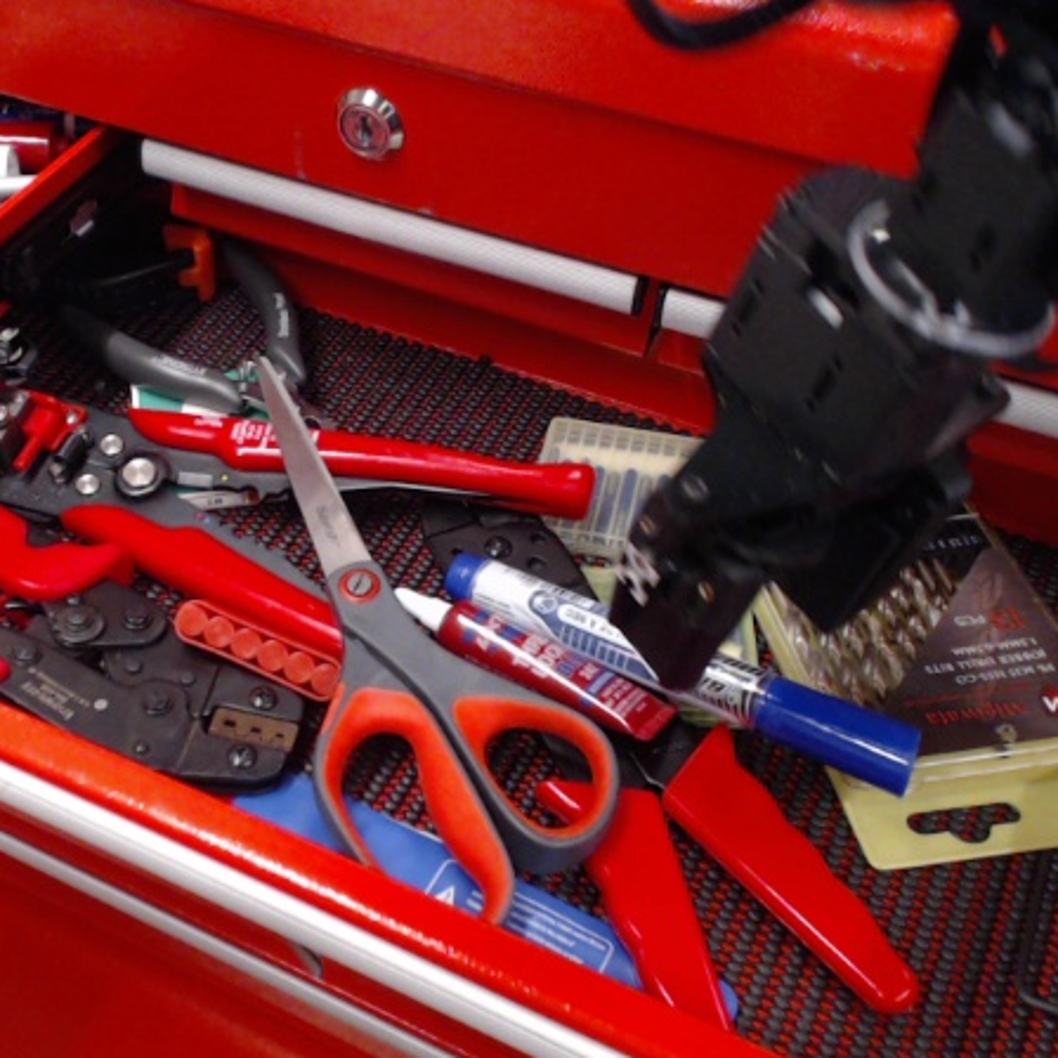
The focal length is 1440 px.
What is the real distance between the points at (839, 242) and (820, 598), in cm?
11.5
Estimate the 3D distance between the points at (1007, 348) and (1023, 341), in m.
0.005
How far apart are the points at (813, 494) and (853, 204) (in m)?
0.058
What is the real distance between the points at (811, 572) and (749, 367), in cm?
7.9
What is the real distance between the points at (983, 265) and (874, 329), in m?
0.025
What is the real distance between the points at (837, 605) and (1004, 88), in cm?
14.3
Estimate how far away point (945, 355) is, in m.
0.260
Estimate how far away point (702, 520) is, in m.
0.280
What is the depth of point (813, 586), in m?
0.361
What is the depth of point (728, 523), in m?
0.284
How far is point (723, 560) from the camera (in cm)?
29.4
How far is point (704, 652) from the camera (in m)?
0.315
